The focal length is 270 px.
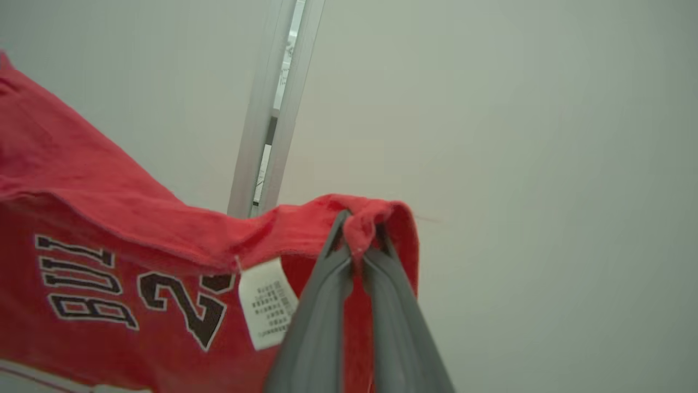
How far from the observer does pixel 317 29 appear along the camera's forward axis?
1.451 feet

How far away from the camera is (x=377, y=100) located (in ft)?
1.491

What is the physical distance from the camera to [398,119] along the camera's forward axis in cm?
45.8

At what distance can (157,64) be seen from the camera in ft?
1.487

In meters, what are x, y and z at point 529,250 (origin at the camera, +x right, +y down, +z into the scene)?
(0.328, 0.100, 0.477)

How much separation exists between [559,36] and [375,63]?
31.0cm

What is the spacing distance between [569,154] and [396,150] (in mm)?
301

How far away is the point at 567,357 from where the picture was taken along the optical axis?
0.499 metres

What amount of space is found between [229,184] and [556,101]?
0.583 meters

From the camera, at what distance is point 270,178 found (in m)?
0.476

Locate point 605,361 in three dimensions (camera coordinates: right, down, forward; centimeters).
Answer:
(51.1, 32.7, 49.8)

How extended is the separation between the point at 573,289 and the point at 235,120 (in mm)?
685

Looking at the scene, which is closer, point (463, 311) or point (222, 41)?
point (222, 41)

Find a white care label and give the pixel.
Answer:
[267, 302]

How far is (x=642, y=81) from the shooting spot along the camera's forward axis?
433 mm

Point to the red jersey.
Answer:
(109, 229)

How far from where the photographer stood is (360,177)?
0.471m
